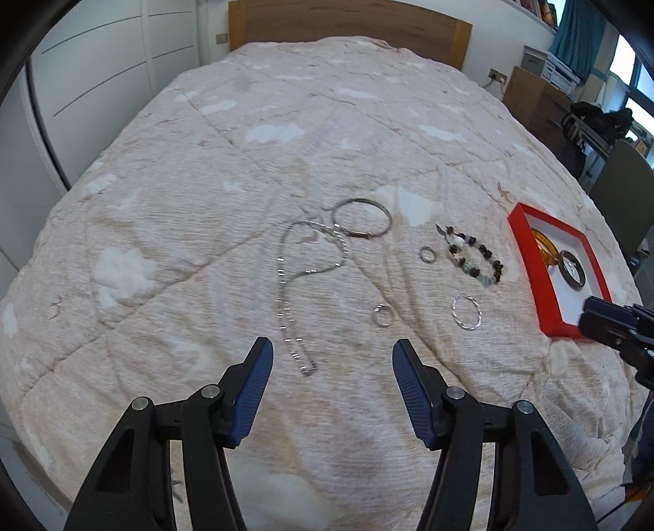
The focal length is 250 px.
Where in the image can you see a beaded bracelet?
[474,257]

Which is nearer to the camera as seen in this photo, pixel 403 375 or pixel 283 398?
pixel 403 375

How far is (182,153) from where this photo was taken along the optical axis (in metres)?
0.338

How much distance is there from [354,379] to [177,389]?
0.154m

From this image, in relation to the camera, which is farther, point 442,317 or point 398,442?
point 442,317

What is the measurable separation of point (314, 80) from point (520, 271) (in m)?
0.761

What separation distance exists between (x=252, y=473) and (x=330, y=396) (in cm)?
9.4

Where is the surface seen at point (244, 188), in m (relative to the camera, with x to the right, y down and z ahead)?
(-0.111, -0.113, 0.287)

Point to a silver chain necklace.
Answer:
[281,273]

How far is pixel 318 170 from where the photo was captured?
31.9 cm

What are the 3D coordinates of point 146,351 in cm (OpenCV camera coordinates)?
(-17.4, 6.8, 18.0)

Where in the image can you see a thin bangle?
[362, 217]

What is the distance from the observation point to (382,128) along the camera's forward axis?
0.423 metres

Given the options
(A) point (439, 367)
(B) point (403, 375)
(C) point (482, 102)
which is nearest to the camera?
(B) point (403, 375)

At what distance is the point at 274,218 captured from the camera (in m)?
0.261

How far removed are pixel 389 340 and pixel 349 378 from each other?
49mm

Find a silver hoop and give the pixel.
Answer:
[466, 312]

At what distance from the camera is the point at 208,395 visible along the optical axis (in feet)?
0.225

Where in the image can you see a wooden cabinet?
(536,102)

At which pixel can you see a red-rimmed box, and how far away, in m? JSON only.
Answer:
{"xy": [531, 261], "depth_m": 0.257}

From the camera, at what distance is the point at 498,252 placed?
0.270 meters

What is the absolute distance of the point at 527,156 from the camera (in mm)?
510

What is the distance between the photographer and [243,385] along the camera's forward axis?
0.077m
